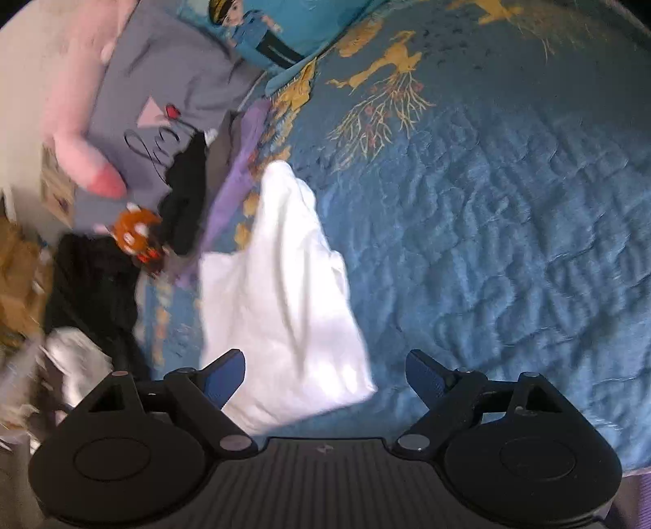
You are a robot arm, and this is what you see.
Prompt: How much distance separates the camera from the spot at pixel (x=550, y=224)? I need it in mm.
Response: Approximately 123 mm.

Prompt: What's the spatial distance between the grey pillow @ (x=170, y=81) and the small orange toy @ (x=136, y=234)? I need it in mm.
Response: Just about 438 mm.

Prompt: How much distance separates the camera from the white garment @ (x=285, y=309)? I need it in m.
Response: About 0.225 m.

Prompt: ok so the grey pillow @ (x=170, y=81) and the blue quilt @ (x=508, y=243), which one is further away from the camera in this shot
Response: Probably the grey pillow.

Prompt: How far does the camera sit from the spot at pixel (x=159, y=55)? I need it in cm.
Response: Close to 48.5 cm.

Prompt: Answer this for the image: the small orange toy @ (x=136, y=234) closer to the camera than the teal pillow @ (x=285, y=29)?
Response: No

